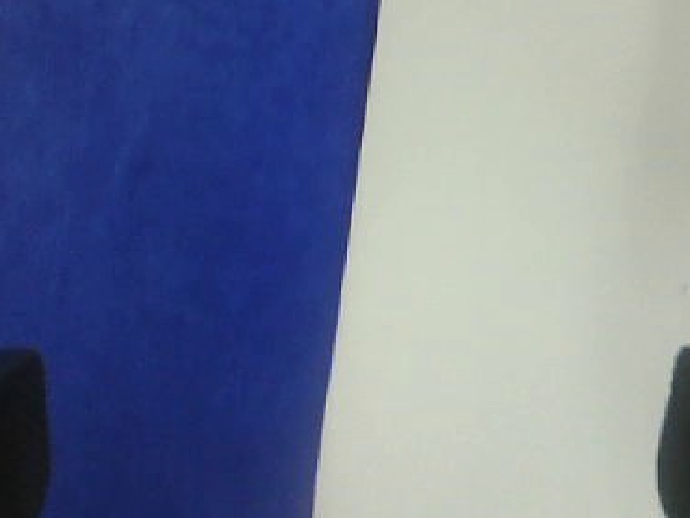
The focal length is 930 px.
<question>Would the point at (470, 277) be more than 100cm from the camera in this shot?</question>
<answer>No.</answer>
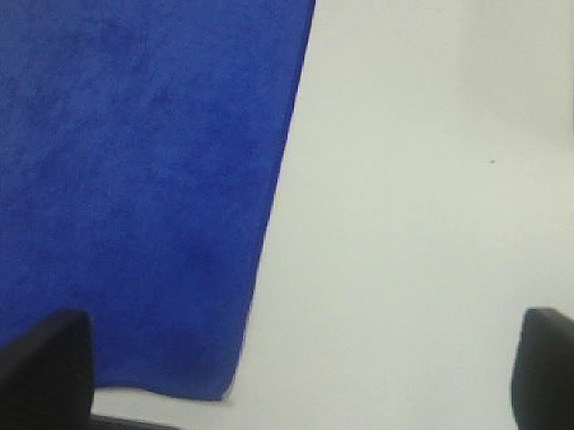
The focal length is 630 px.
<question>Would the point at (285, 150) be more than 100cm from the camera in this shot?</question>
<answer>No.</answer>
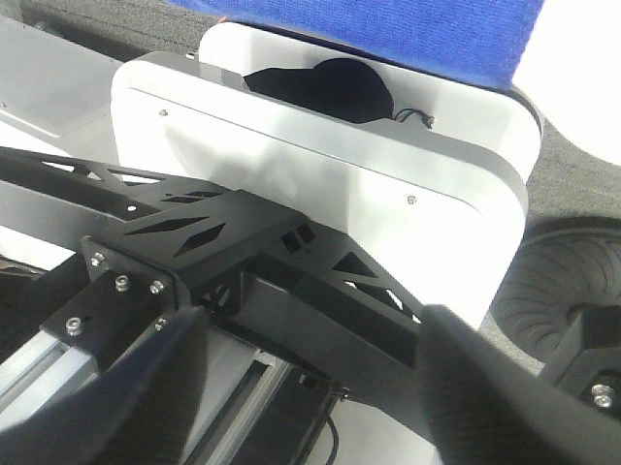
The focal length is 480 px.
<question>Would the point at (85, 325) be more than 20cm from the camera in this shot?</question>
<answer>Yes.</answer>
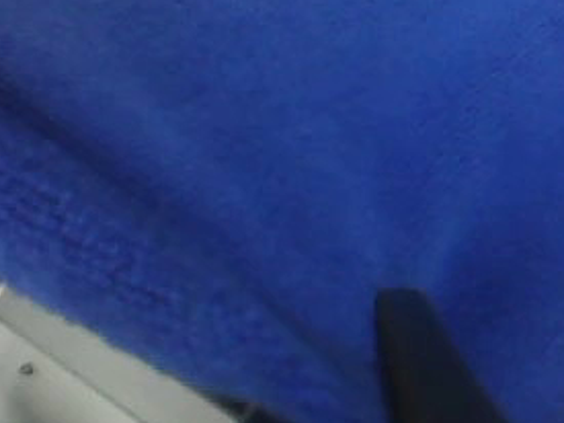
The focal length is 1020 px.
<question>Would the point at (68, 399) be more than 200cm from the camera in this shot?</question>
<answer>No.</answer>
